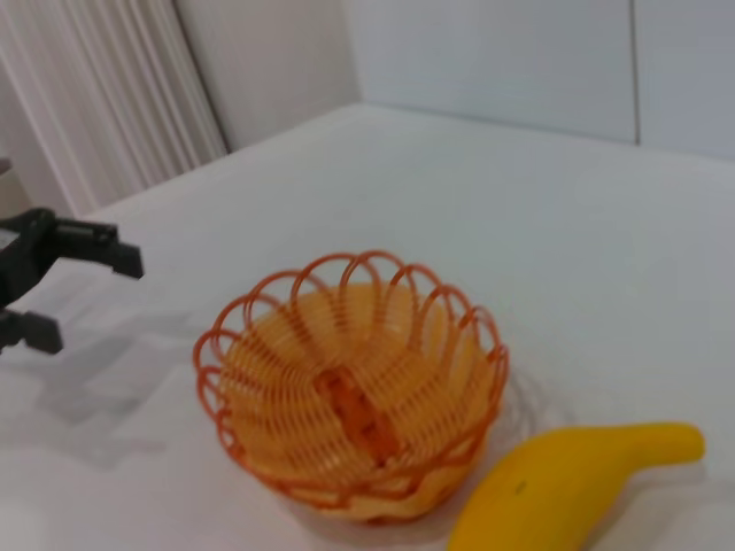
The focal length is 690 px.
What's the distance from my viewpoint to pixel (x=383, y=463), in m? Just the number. 0.29
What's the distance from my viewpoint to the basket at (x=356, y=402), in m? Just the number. 0.33
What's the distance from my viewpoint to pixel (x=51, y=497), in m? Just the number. 0.34
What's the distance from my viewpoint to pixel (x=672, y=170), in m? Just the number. 0.48
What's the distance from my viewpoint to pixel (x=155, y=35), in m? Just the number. 1.71
